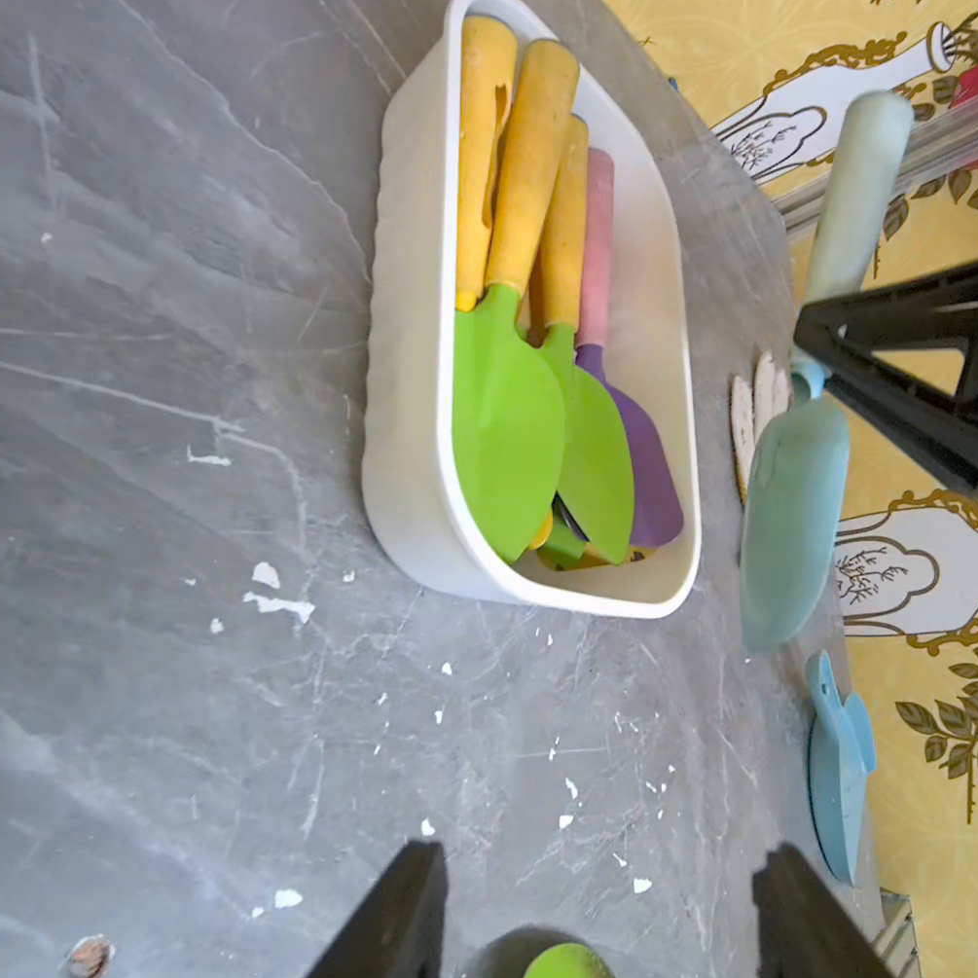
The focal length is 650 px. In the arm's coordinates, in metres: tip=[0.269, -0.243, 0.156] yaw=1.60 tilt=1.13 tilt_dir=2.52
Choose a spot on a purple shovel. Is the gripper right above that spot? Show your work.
Purple shovel: pixel (644, 472)
Going straight down, the gripper lands at: (165, 817)
Offset right in the image ~ 0.168 m
Offset up in the image ~ 0.138 m
Image right, in the arm's axes = (cos(yaw), sin(yaw)) = (cos(1.60), sin(1.60)) = (-0.029, 1.000)
Image up, in the arm's axes = (-sin(yaw), cos(yaw)) = (-1.000, -0.029)
Move = offset right * image right + offset up * image up = 0.168 * (-0.029, 1.000) + 0.138 * (-1.000, -0.029) = (-0.143, 0.164) m
Target = tip + move = (0.269, -0.243) + (-0.143, 0.164) = (0.126, -0.079) m
Length of the move = sqrt((-0.143)**2 + 0.164**2) = 0.218 m
Lined up (within 0.02 m)? 0.218 >= 0.02, so no
